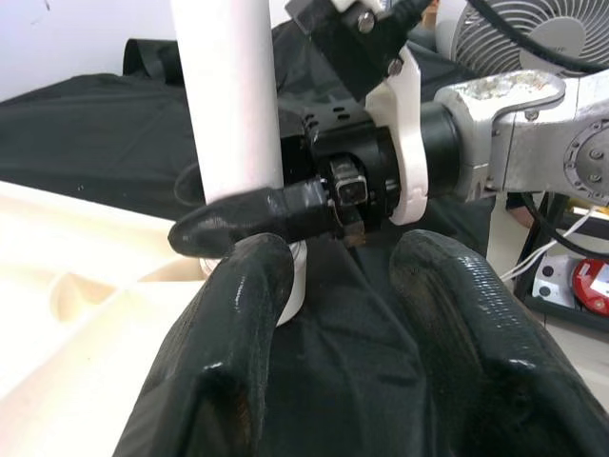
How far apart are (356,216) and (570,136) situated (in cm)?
9.4

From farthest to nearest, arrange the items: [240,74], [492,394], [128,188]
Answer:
[128,188]
[240,74]
[492,394]

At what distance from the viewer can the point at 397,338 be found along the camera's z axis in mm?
182

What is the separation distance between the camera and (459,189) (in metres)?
0.177

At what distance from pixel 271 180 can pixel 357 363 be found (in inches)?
3.63

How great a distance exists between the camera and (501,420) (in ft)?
0.192

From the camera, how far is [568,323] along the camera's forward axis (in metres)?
0.909

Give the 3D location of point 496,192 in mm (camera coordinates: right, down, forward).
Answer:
(90, -17, 181)

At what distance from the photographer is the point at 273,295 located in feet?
0.261

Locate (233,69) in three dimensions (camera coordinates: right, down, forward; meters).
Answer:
(-0.025, -0.053, 0.128)

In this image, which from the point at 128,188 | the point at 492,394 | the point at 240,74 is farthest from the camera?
the point at 128,188

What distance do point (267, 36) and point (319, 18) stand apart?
20mm

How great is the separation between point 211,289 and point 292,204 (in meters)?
0.079

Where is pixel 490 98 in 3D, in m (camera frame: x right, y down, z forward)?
(0.077, -0.055, 0.162)

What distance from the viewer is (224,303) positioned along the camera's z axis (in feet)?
0.213

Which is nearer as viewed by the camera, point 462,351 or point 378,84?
point 462,351

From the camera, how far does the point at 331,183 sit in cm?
14.9

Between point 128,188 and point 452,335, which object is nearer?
point 452,335

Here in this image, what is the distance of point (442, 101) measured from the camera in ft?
0.569

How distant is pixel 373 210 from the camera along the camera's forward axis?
0.531 feet

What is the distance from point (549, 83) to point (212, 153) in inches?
5.70

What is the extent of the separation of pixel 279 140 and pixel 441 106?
0.074 m

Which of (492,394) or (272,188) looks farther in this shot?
(272,188)
